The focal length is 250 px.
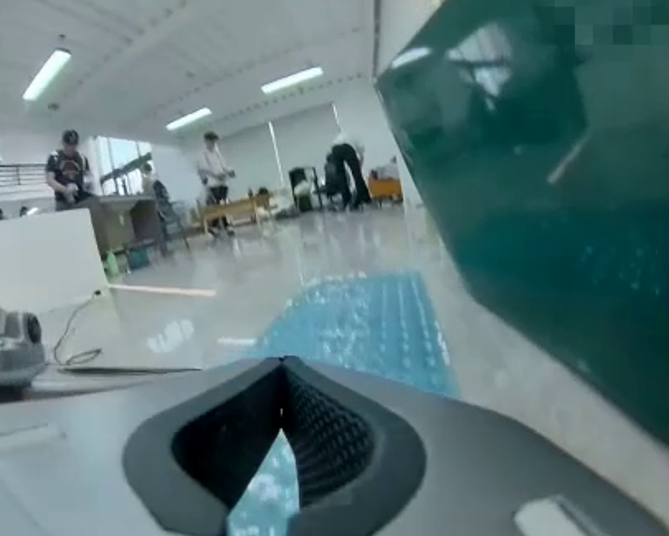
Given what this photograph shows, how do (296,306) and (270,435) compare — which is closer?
(270,435)

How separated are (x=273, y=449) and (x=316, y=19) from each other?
14.333ft

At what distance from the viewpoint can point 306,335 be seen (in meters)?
0.551

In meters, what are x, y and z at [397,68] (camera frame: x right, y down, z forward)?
(0.161, -0.435, 0.458)

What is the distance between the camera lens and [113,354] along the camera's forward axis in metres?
0.491

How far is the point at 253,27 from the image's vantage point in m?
2.350

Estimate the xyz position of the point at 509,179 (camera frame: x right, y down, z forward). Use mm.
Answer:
(263, -120, 327)

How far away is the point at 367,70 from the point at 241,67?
8.778 ft

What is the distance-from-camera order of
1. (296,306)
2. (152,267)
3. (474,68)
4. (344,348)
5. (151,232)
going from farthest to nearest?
(151,232) → (152,267) → (296,306) → (344,348) → (474,68)

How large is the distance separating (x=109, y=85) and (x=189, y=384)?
4798 millimetres

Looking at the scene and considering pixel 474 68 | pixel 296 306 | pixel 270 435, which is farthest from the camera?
pixel 296 306

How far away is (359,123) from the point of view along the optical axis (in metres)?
5.005

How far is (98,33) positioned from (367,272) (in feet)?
12.561

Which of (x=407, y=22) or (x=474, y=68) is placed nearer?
(x=474, y=68)

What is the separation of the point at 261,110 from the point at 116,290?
210.71 inches

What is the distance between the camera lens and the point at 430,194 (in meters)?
0.601

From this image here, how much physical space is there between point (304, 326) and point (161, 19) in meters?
3.660

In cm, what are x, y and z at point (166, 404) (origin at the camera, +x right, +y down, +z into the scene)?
(-4.9, 4.4, 6.2)

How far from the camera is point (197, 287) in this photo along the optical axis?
1.039 m

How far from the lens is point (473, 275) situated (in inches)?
21.67

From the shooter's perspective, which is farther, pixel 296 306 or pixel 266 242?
pixel 266 242

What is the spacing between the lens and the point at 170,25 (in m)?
1.670

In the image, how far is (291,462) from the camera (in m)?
0.262
